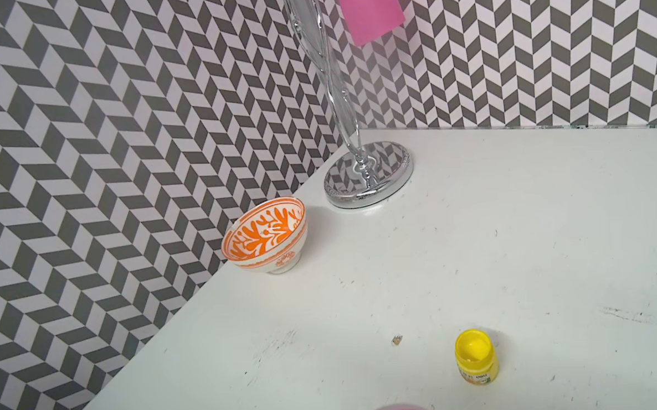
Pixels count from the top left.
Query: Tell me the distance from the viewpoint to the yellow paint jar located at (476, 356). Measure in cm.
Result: 28.0 cm
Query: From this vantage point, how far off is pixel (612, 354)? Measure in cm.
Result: 25.7 cm
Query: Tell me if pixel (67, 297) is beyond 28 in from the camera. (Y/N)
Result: N
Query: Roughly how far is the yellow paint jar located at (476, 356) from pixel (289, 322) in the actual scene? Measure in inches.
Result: 8.9 in
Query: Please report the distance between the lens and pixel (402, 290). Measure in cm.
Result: 39.8 cm
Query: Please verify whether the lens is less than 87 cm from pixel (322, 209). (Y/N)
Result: Y
